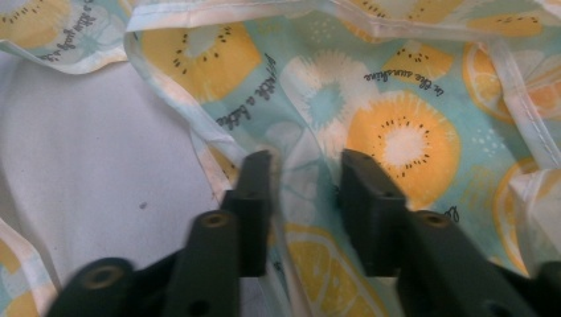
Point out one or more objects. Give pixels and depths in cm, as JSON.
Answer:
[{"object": "bag", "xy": [397, 132], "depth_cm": 10.1}]

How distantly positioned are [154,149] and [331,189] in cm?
7.1

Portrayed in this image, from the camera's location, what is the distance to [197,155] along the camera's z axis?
3.81 inches

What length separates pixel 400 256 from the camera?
0.240 feet

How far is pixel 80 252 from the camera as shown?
107 mm

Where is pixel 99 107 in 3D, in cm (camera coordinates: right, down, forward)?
(-7.9, -2.2, 12.5)

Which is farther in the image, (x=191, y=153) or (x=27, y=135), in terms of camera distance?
(x=27, y=135)

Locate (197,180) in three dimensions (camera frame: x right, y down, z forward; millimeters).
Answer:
(-27, 7, 95)

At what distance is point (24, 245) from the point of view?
0.109 m

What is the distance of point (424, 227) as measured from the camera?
0.067 meters

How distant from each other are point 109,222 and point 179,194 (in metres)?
0.034

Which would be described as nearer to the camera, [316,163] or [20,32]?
[316,163]

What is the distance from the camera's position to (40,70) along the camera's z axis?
0.132 meters

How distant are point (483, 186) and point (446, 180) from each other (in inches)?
0.48

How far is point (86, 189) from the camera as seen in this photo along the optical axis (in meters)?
0.114

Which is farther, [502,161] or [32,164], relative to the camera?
[32,164]

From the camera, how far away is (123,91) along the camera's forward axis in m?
0.125
